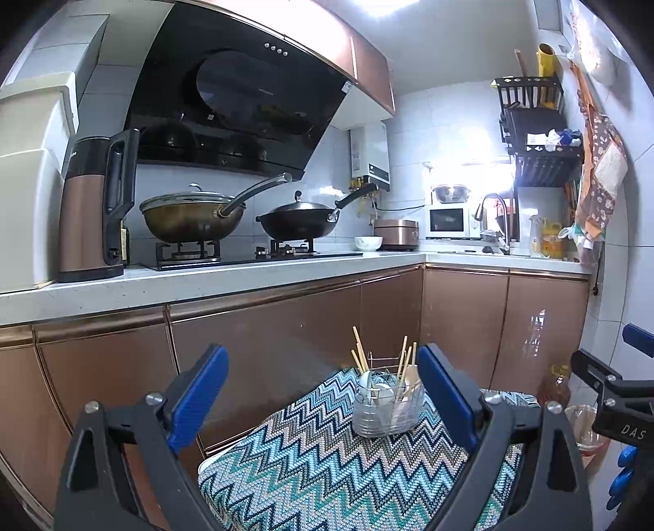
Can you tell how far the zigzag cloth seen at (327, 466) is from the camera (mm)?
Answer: 353 millimetres.
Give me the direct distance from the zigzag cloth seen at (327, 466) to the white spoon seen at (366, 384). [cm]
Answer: 17.3 centimetres.
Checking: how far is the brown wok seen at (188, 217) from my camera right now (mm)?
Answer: 550 millimetres.
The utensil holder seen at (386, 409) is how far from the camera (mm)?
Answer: 416 millimetres.
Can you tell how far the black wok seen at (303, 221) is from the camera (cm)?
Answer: 85.9 centimetres.
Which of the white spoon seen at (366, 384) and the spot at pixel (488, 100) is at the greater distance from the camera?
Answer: The spot at pixel (488, 100).
